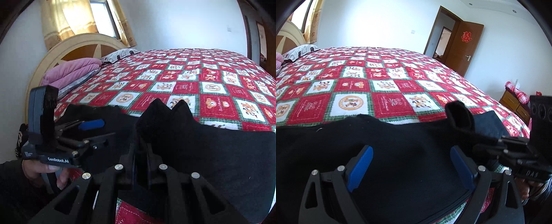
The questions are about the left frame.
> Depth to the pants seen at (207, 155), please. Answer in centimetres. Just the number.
12.3
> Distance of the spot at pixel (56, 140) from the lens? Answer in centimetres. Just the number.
11.7
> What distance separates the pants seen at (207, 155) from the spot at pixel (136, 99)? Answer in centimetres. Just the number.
23.7
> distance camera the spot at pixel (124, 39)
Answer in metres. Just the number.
1.474
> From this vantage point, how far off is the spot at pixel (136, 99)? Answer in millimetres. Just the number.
305
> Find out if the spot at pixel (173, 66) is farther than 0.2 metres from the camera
yes
